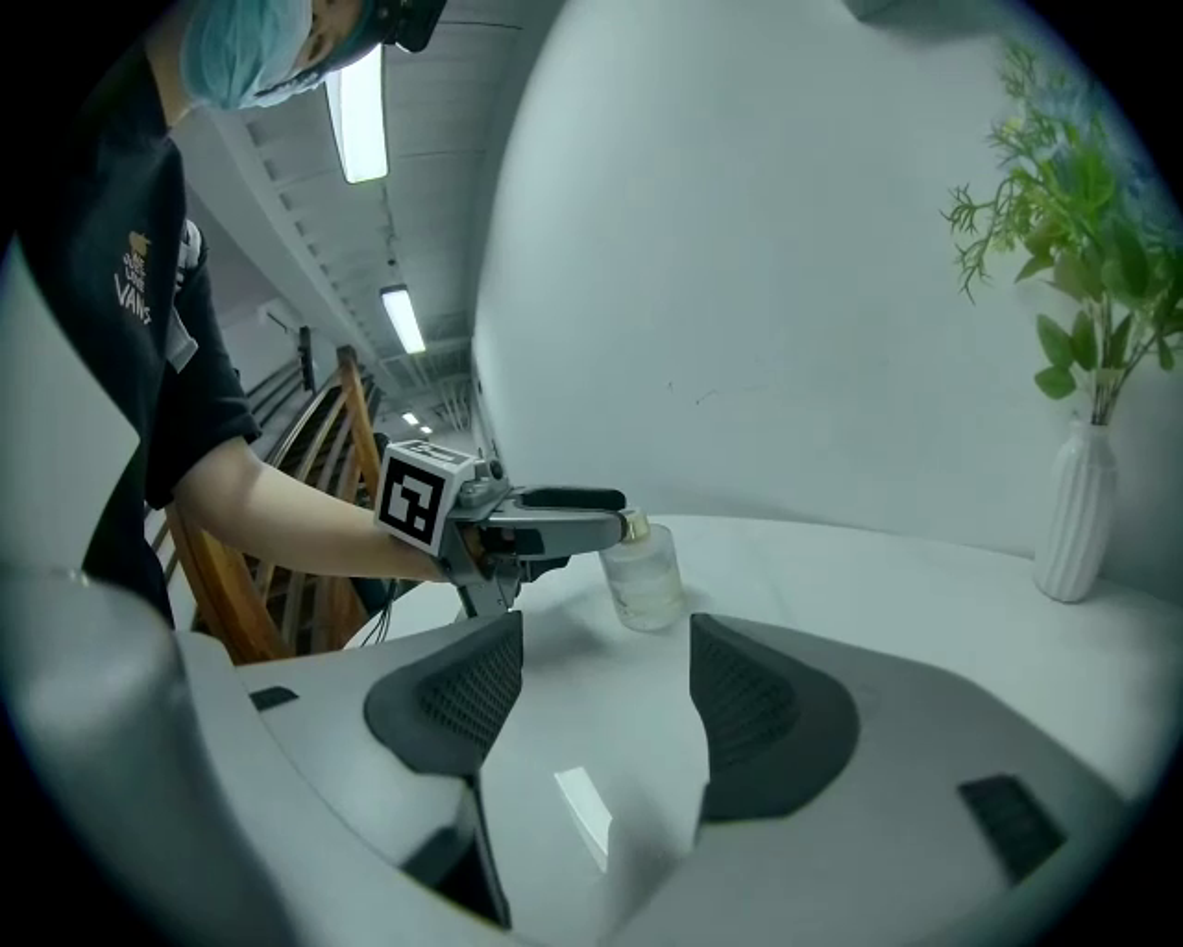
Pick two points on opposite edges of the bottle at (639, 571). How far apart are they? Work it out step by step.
Physical span ≈ 6.2 cm
Edges: (607, 578), (676, 564)
Span in the image = √((676 − 607)² + (578 − 564)²) = 70 px
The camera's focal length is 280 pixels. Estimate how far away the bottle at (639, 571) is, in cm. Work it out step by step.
Distance = focal length × physical span / span in the image = 280 × 6.2 / 70 = 24.8 cm
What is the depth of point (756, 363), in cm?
32.8
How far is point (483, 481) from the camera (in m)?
0.23
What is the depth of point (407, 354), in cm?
293.9
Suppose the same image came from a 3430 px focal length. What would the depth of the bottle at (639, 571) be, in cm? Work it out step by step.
Distance = focal length × physical span / span in the image = 3430 × 6.2 / 70 = 303.8 cm
